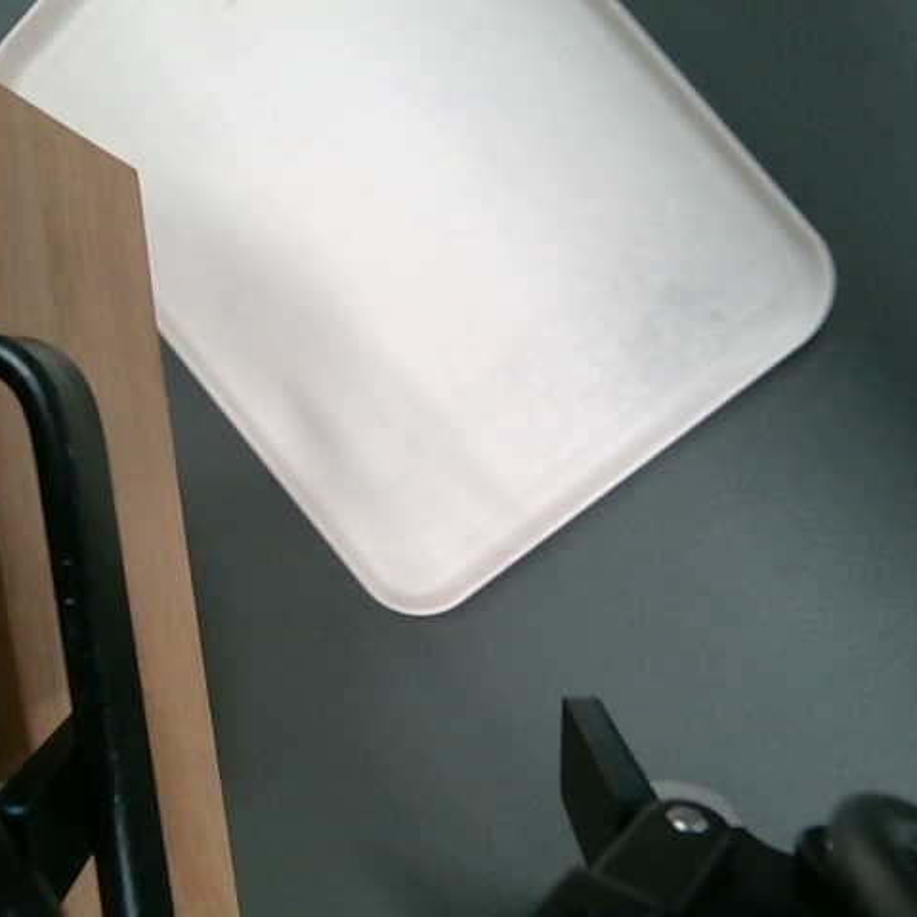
State the up/down offset of the handle at (x=90, y=575) from the gripper's pointing line in the end effector's frame. -> 39mm up.
How far away does the handle at (x=90, y=575) sit from the point where this was shot? -> 118mm.
